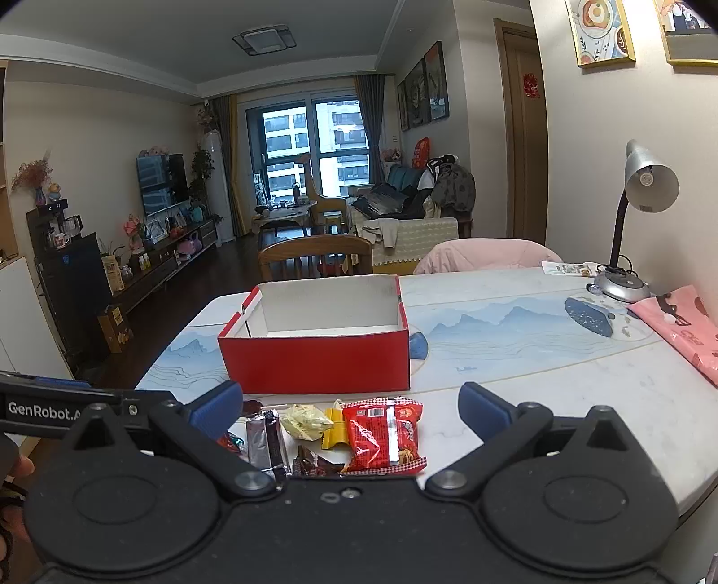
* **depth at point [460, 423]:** 417 mm
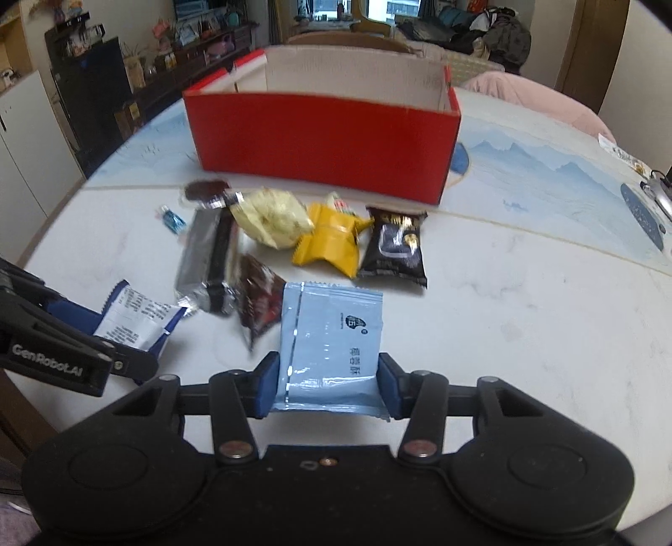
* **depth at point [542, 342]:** 218 mm
